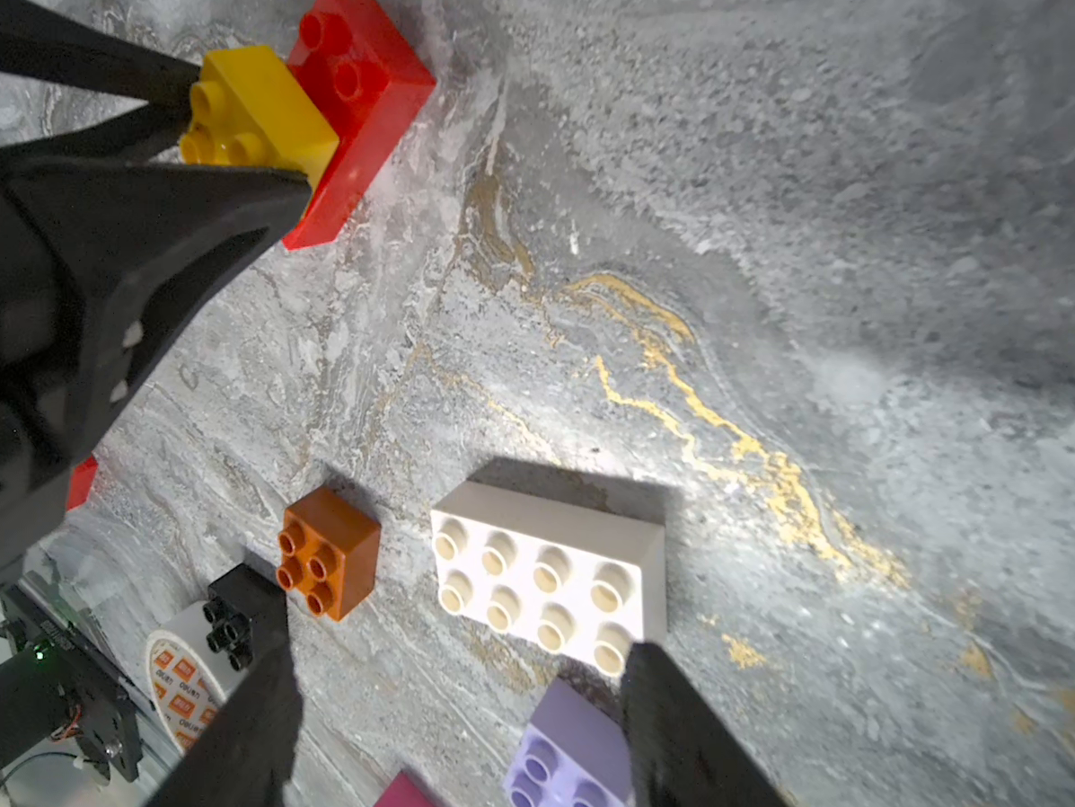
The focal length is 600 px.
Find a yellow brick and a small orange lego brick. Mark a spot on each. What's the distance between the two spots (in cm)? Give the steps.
Yellow brick: at (256, 115), depth ≈ 15.4 cm
Small orange lego brick: at (328, 538), depth ≈ 21.4 cm
Offset in the image plane ≈ 11.9 cm
Depth offset = 21.4 - 15.4 = 6.0 cm
Distance = √(offset in the image plane² + depth offset²) = √(11.9² + 6.0²) = 13.3 cm
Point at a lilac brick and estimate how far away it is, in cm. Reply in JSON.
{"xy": [568, 782], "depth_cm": 17.4}
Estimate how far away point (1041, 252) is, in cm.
10.5
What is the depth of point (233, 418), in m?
0.262
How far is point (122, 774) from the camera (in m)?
0.437
